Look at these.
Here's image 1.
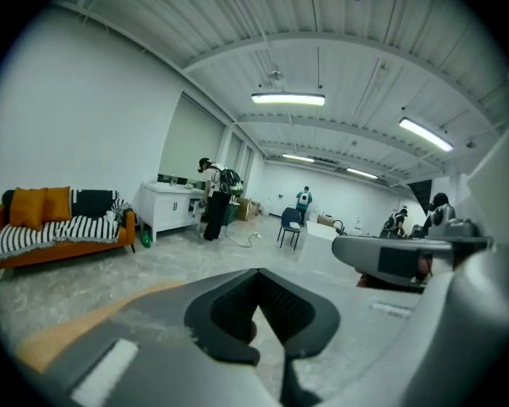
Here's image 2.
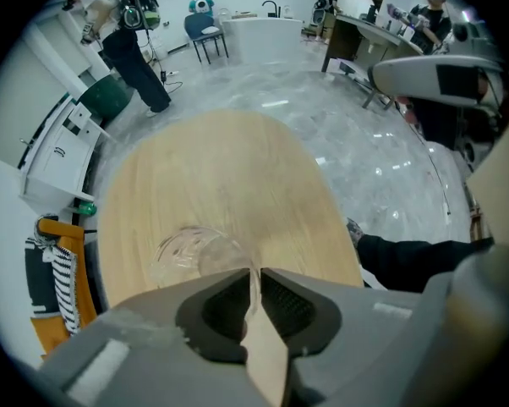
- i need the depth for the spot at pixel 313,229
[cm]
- 16 cm
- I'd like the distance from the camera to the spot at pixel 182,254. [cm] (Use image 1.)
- 142 cm
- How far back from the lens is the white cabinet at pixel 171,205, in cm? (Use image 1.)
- 162 cm
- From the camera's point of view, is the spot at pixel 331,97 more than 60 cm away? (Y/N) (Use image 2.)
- Y
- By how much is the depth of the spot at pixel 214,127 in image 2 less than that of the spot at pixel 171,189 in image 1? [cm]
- 133 cm
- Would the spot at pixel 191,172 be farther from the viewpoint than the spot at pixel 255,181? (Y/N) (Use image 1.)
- N
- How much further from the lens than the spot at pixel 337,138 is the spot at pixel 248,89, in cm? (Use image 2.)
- 18 cm
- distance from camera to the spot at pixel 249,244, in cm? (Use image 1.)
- 224 cm
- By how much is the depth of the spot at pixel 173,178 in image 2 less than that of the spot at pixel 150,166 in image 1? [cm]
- 136 cm
